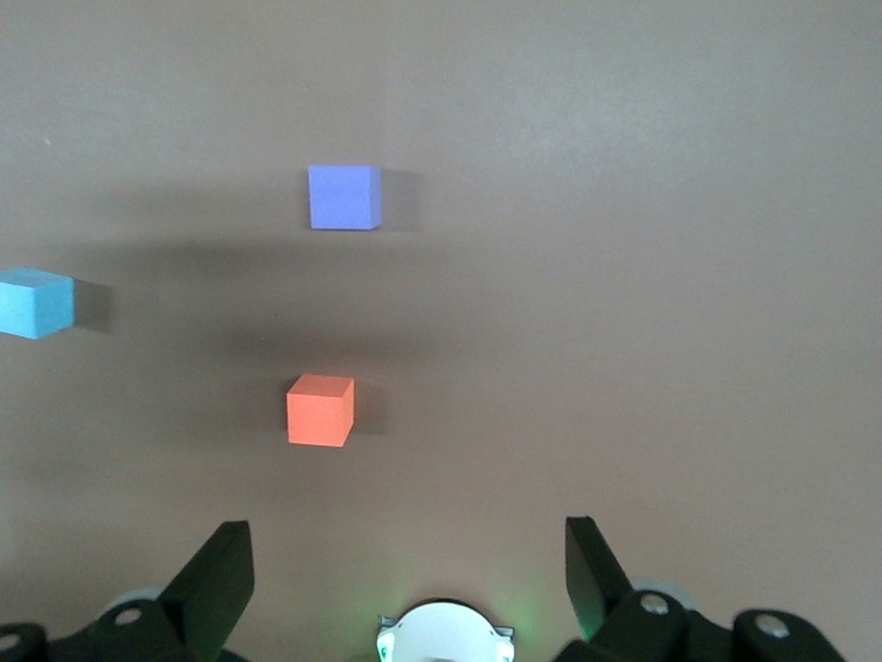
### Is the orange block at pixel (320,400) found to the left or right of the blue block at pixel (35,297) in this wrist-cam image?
right

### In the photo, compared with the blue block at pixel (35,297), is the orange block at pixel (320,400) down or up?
down

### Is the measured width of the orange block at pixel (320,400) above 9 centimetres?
Nope

